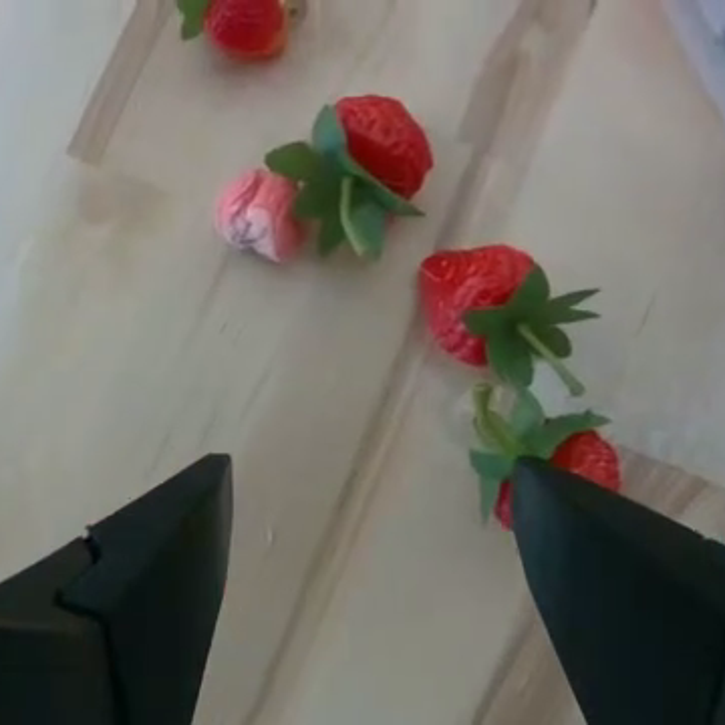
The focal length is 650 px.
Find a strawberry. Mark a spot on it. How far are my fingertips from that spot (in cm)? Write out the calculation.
Where the fingertips would meet: pixel (374, 483), depth: about 11.0 cm
Strawberry: pixel (359, 170), depth: about 16.6 cm
Ahead = object depth - fingertip depth = 16.6 - 11.0 = 5.6 cm
Right of the fingertips: about 0.2 cm
Down from the fingertips: about -7.0 cm
Straight-line distance = sqrt(ahead^2 + right^2 + down^2) = sqrt(5.6^2 + 0.2^2 + (-7.0)^2) = 9.0 cm
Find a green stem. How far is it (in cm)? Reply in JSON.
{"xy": [524, 331], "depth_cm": 16.4}
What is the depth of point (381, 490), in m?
0.185
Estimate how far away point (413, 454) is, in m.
0.185
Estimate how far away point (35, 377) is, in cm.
19.6
